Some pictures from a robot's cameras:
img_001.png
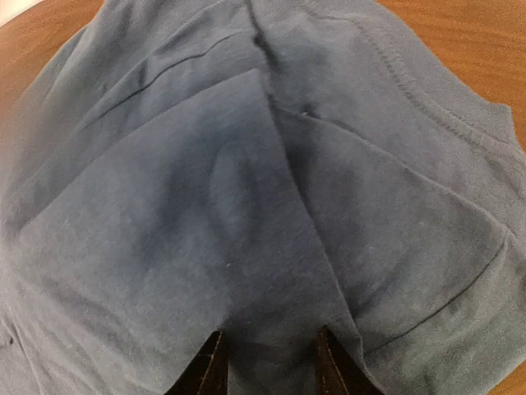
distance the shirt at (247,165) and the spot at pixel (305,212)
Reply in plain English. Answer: Measured point to point, the shirt at (247,165) and the spot at pixel (305,212) are 0.029 m apart.
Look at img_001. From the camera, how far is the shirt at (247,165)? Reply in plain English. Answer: From the lens, the shirt at (247,165) is about 0.107 m away.
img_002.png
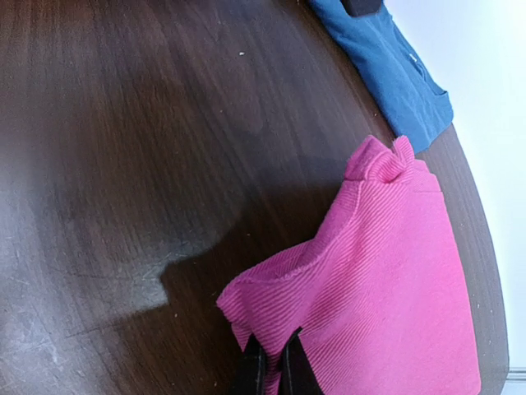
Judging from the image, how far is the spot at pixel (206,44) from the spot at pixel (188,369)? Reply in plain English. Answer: A straight line from the spot at pixel (206,44) to the spot at pixel (188,369) would be 0.229 m long.
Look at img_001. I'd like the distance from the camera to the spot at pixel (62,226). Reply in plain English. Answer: The range from the camera to the spot at pixel (62,226) is 0.114 m.
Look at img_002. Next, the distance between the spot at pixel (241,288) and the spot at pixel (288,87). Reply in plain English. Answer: From the spot at pixel (241,288) to the spot at pixel (288,87) it is 0.189 m.
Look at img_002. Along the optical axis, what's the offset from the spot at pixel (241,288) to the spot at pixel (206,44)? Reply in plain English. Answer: Behind the spot at pixel (241,288), at a greater camera distance, sits the spot at pixel (206,44), by 0.111 m.
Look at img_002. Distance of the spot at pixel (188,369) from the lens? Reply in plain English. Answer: The distance from the camera to the spot at pixel (188,369) is 0.132 m.
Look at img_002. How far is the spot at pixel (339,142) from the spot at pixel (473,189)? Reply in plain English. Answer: A straight line from the spot at pixel (339,142) to the spot at pixel (473,189) would be 0.356 m long.
